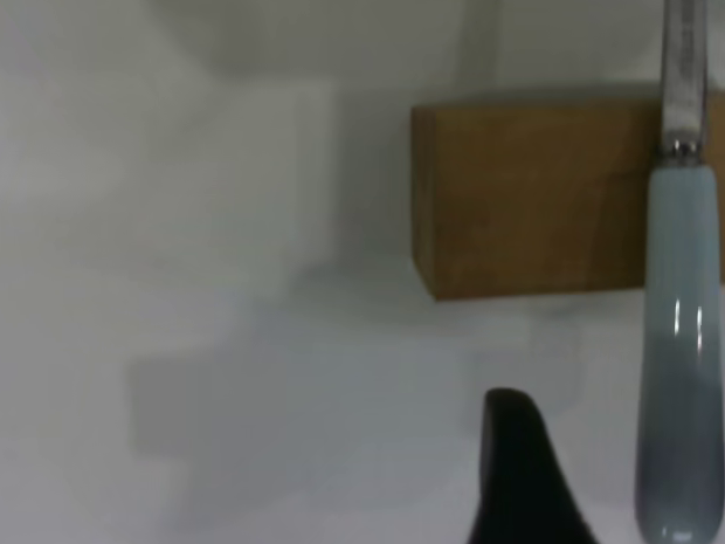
Q: I want to know how far the block at x=539, y=198 is from point x=74, y=469.
A: 4.7 inches
Q: Depth of the block at x=539, y=198 from the viewer?
A: 5.0 inches
Q: Point x=446, y=473 to point x=440, y=136, how far?
A: 3.3 inches
